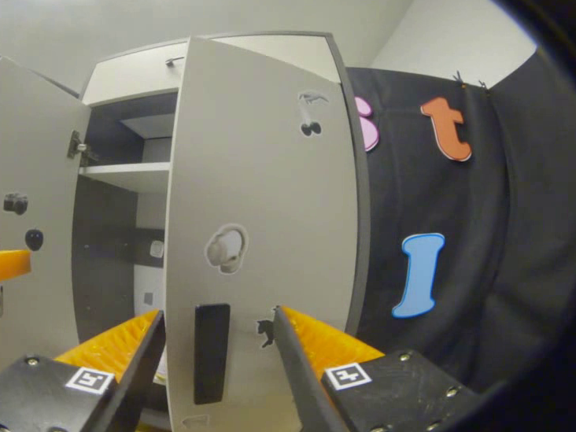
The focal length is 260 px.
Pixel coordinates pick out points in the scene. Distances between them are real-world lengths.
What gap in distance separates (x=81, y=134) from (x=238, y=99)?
36.0 centimetres

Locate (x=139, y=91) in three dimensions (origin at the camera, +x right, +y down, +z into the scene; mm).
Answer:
(-251, -259, 343)

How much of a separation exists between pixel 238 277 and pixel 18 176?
36.1 cm

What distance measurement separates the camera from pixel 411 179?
0.66 meters

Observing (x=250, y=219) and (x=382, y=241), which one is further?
(x=382, y=241)

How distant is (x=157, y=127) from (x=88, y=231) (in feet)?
1.07

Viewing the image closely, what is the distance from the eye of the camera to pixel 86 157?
36.5cm

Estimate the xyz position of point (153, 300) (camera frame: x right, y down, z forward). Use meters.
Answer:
(-0.358, 0.276, 0.594)

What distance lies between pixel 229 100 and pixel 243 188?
0.321ft

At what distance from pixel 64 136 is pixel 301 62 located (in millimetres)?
454

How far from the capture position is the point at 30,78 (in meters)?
0.17

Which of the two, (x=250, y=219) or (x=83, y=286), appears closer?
(x=250, y=219)

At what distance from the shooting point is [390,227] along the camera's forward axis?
65.4 cm

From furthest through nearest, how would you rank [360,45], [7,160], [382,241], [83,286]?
[360,45]
[382,241]
[83,286]
[7,160]

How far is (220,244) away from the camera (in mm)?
199

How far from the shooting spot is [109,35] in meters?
0.91

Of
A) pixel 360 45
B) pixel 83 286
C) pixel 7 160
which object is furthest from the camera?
pixel 360 45

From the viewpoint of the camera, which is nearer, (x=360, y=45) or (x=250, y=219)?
(x=250, y=219)

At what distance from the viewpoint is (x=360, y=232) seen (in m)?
0.31

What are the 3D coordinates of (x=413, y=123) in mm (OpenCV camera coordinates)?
(420, -314, 686)

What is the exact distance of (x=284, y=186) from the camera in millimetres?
245

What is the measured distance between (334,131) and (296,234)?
15.9 cm

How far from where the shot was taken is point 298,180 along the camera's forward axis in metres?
0.26
